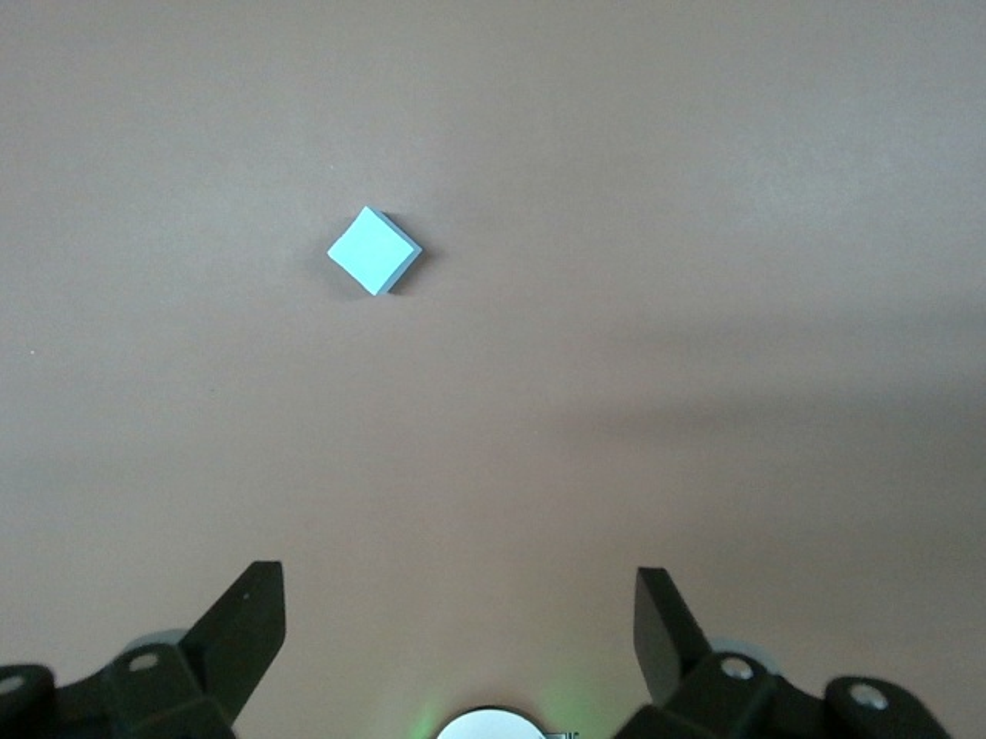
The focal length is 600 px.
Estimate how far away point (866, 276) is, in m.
0.621
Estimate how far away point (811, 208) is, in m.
0.611
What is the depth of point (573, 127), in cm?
60.1
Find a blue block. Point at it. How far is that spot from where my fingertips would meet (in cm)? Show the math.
Where the fingertips would meet: pixel (460, 601), depth ≈ 16.4 cm
Blue block: pixel (375, 250), depth ≈ 56.3 cm
Forward = object depth - fingertip depth = 56.3 - 16.4 = 39.9 cm
Right of the fingertips ≈ -10.5 cm
Down from the fingertips ≈ -18.1 cm
Distance = √(forward² + right² + down²) = √(39.9² + (-10.5)² + (-18.1)²) = 45.1 cm
